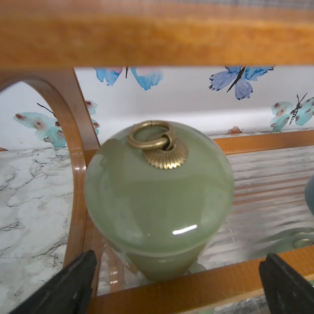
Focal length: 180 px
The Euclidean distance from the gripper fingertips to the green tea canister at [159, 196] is 0.043 m.
